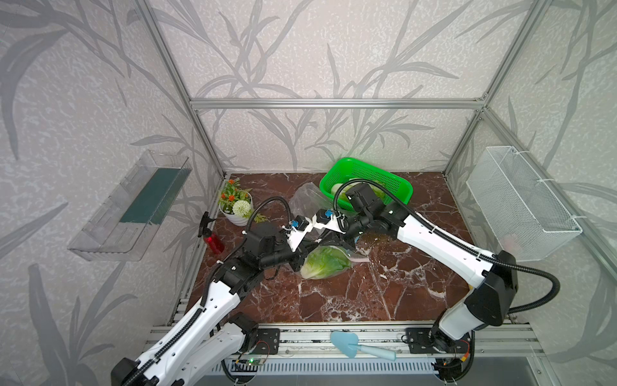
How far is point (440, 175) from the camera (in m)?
1.22
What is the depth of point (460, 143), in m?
1.11
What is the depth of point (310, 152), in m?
1.18
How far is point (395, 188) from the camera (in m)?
1.11
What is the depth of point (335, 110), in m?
1.01
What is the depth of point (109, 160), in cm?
62.6
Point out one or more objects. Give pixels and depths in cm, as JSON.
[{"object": "green circuit board", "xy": [249, 362], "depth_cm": 71.6}, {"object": "red spray bottle", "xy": [216, 246], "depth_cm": 91.6}]
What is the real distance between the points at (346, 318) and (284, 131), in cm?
80.3
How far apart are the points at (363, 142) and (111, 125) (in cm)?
91.6
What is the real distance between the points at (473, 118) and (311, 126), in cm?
69.9
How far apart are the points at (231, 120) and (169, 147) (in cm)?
27.2
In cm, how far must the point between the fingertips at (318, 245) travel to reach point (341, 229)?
12.7
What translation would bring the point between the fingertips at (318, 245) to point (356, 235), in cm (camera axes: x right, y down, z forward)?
10.6, -4.1, -6.4
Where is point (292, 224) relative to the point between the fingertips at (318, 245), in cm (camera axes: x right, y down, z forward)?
-6.4, -7.8, -11.2
